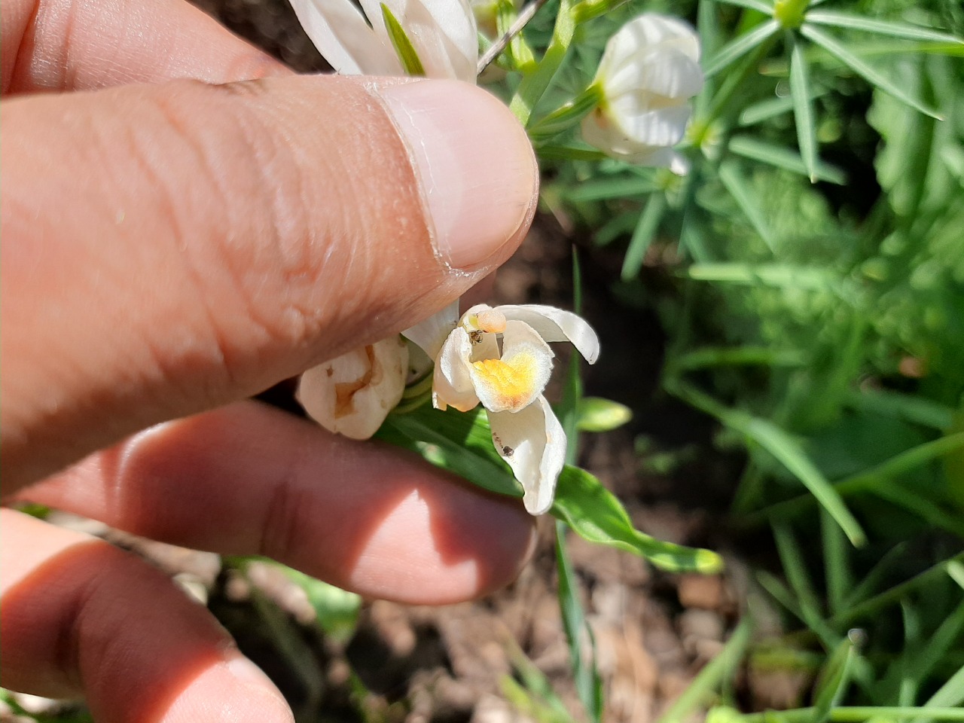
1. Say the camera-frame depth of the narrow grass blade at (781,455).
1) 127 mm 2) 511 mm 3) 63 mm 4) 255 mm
1) 127 mm
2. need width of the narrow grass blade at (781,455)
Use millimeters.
3 mm
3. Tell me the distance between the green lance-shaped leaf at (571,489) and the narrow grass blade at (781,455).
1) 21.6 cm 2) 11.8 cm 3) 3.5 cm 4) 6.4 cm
3) 3.5 cm
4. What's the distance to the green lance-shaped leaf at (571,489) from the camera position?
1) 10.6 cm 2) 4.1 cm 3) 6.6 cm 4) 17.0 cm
1) 10.6 cm
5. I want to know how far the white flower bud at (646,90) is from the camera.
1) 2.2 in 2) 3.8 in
2) 3.8 in
